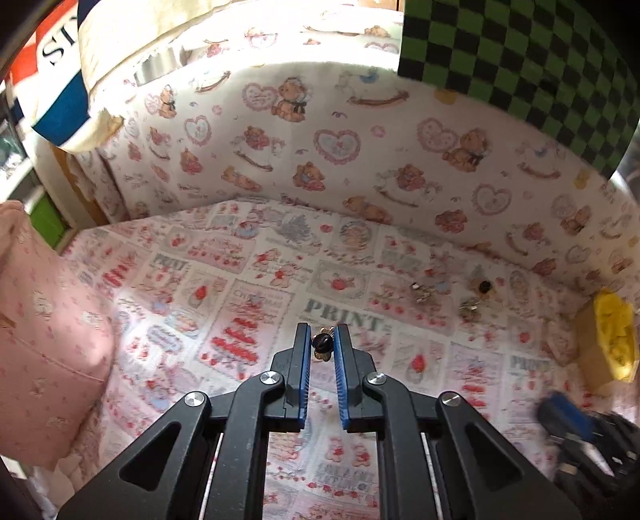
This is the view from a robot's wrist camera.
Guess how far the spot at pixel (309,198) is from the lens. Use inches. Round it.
Roughly 9in
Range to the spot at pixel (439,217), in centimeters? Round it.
Roughly 19cm
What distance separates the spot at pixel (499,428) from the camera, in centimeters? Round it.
Roughly 11cm
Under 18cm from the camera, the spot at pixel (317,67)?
Yes
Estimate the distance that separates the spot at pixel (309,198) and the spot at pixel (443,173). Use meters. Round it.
Roughly 0.12m
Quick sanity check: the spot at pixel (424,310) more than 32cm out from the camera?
No
